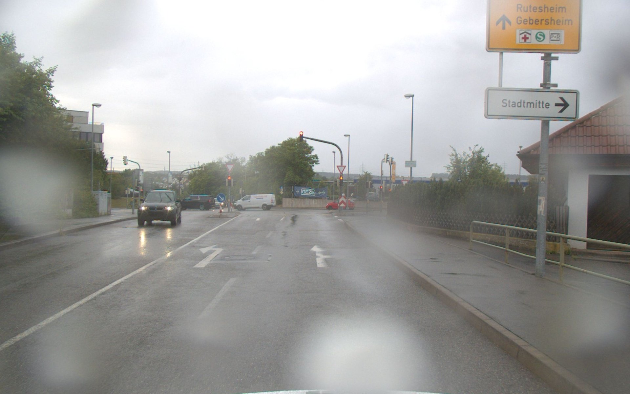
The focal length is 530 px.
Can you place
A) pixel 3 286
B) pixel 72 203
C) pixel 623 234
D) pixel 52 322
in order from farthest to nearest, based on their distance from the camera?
pixel 72 203
pixel 623 234
pixel 3 286
pixel 52 322

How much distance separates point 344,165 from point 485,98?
119 ft

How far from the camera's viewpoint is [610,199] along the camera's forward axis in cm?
1559

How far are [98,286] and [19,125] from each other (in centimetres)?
2208

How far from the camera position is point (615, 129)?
15466mm

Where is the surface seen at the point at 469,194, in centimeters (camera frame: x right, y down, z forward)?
(482, 3, 1708)

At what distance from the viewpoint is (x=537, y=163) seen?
15.5m

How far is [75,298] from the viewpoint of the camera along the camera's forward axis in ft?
25.2

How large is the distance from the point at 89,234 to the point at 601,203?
684 inches

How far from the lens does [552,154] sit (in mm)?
15635

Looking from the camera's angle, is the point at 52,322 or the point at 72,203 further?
the point at 72,203

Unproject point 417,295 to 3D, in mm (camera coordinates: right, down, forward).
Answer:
(1494, 1485, 8161)

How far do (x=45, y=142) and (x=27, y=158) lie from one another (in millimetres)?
5705

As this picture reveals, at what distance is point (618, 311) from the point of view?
6.45 metres

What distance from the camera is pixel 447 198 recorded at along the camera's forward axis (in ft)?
60.5

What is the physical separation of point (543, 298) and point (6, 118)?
1081 inches

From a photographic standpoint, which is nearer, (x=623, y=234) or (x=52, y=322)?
(x=52, y=322)

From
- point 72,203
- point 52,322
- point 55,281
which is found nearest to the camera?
point 52,322

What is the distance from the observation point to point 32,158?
2706 cm

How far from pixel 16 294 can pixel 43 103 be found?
24634 mm

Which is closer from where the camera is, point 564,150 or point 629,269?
point 629,269

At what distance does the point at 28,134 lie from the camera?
27.1 m

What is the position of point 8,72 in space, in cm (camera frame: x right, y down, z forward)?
(-1631, -607, 2774)
